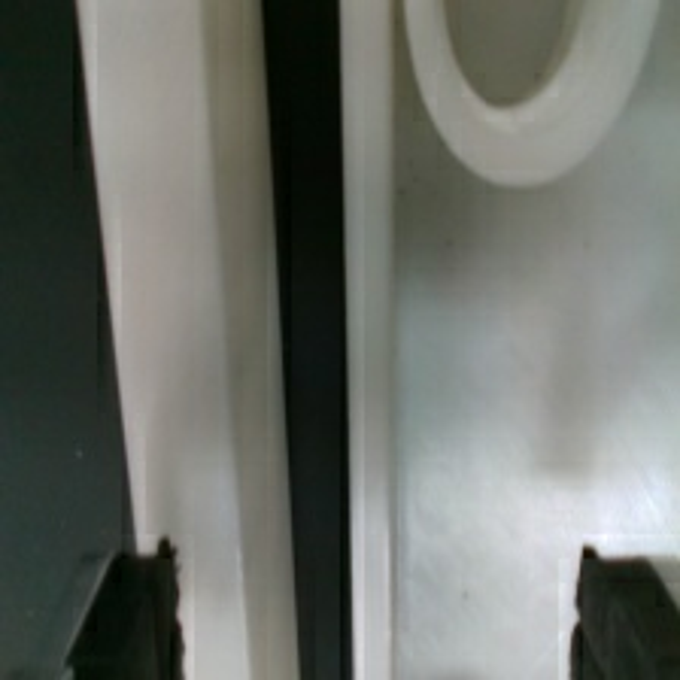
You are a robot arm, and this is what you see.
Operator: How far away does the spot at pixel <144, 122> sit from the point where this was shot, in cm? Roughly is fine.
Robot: 8 centimetres
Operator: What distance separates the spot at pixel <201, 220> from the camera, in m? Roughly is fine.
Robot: 0.08 metres
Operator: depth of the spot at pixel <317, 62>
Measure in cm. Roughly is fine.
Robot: 10 centimetres
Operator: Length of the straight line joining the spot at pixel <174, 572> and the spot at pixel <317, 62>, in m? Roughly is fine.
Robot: 0.06 metres
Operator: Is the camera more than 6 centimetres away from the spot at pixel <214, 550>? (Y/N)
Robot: Y
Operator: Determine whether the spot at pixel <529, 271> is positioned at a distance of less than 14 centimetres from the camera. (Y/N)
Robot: Y
